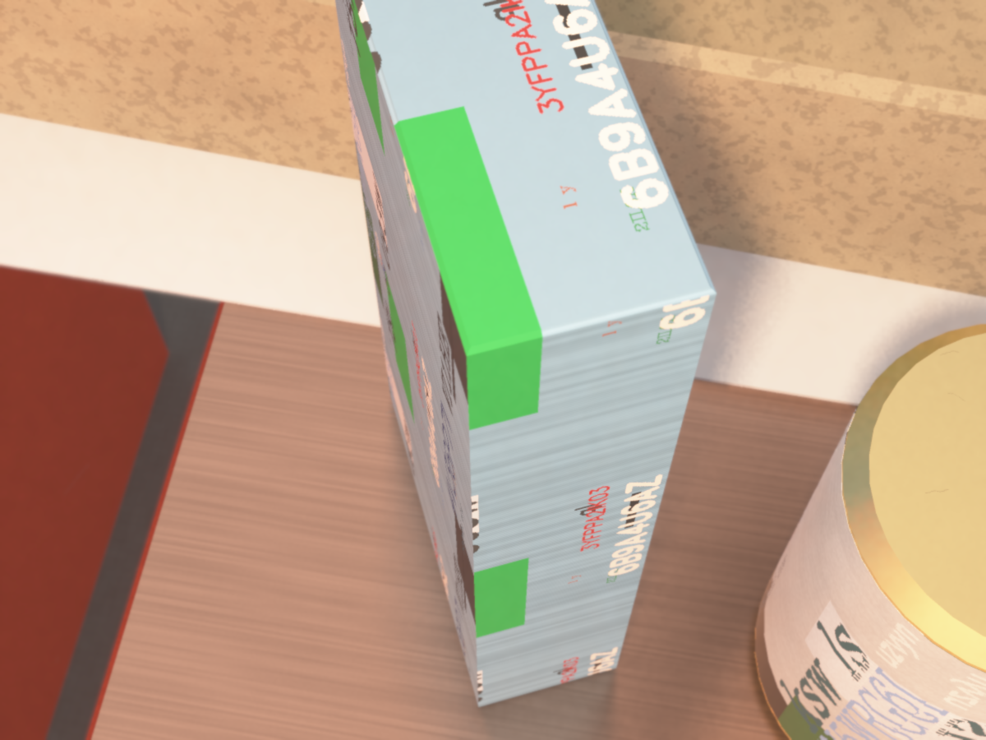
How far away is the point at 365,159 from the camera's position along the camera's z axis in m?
0.278

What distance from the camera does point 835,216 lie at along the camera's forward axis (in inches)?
15.41

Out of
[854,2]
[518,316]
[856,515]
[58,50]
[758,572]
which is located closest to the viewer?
[518,316]

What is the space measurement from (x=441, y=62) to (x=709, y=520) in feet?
0.639

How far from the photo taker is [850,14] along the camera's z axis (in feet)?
1.490

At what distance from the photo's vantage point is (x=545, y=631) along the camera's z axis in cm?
31.4

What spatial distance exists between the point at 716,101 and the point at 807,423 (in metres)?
0.093

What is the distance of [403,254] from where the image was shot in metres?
0.248

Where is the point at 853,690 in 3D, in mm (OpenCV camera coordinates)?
(74, 66, 296)

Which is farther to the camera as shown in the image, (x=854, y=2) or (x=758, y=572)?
(x=854, y=2)

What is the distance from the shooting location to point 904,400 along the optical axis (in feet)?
0.891

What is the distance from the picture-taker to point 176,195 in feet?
1.395

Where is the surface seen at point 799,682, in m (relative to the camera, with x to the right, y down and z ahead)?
(0.069, 0.070, 0.322)

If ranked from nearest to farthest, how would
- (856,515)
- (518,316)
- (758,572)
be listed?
(518,316) → (856,515) → (758,572)

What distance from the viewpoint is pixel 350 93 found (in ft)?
0.899

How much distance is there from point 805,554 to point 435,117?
0.452 ft

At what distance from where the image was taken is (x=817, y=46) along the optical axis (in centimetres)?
44.8

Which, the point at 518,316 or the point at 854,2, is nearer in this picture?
the point at 518,316

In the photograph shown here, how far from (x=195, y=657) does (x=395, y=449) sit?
0.075 m

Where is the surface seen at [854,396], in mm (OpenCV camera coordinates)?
(99, 7, 394)

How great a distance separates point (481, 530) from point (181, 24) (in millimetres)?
195

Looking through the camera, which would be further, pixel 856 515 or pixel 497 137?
pixel 856 515

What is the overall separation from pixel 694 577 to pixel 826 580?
0.289 feet
